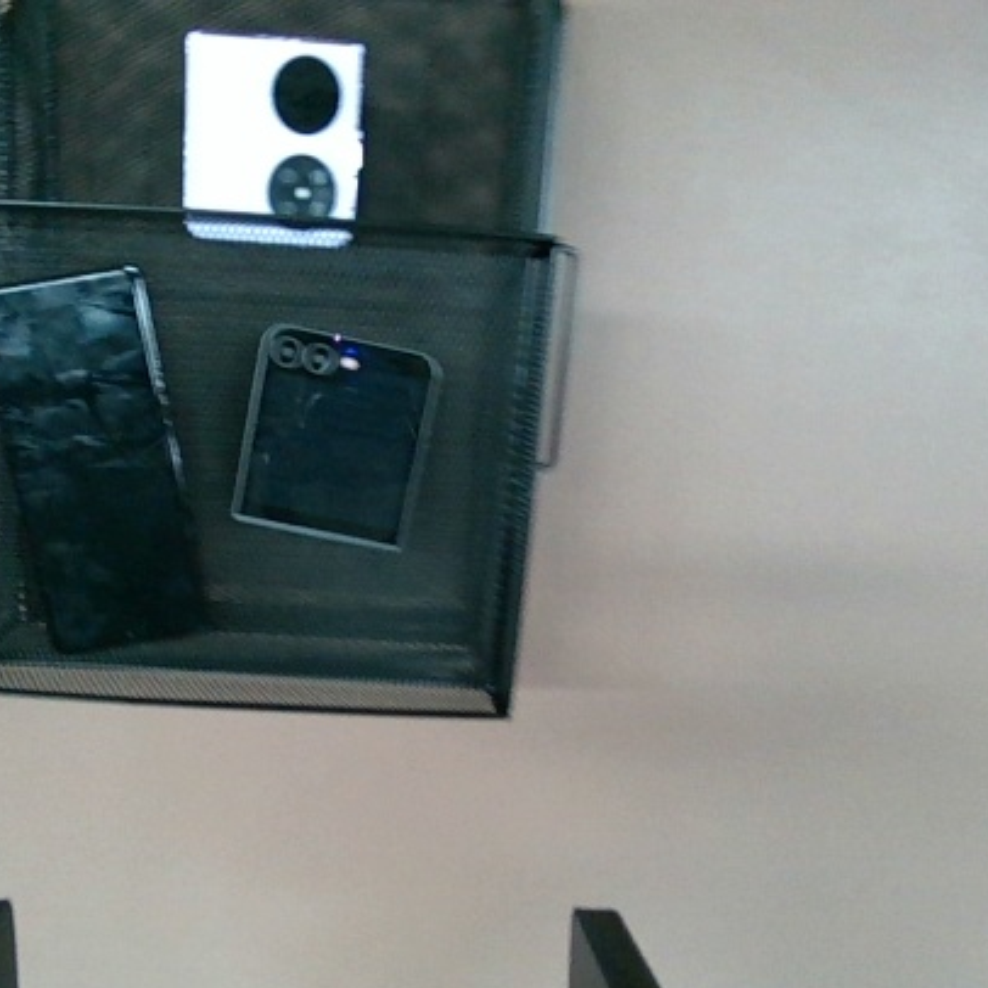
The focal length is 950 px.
how long is the phone at pixel (69, 346)
Report lengths in centimeters. Based on the photo, the length of the phone at pixel (69, 346) is estimated at 15.6 cm.
